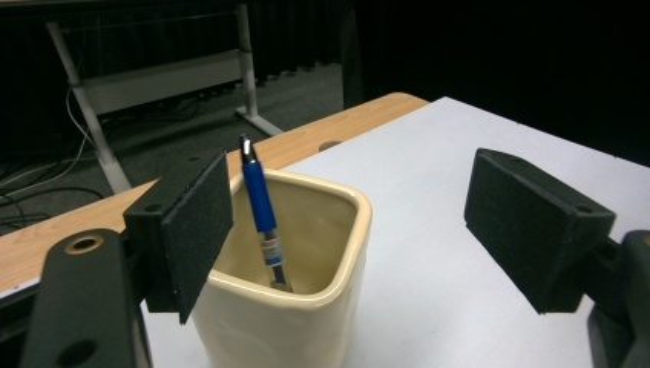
(1) delta depth the spot at pixel 353,161 vs the spot at pixel 546,338 (centimeters)? Digits only.
Solution: 17.6
(2) i need the depth for the cream cup near 322,305
Give it in centimeters. Digits only.
Solution: 12.9
(3) How far from the camera would you say the spot at pixel 483,269 is (centimeters)? Digits only.
Solution: 27.9
(4) What's the camera's distance to the spot at pixel 184,177 (centimeters)? Digits only.
Solution: 8.8
(5) Which of these is closer to the viewer: the spot at pixel 19,78 or the spot at pixel 324,301?
Solution: spot at pixel 324,301
(6) The cream cup near 322,305 to the spot at pixel 19,78, how far (centimeters)? Digits only.
Solution: 158.2
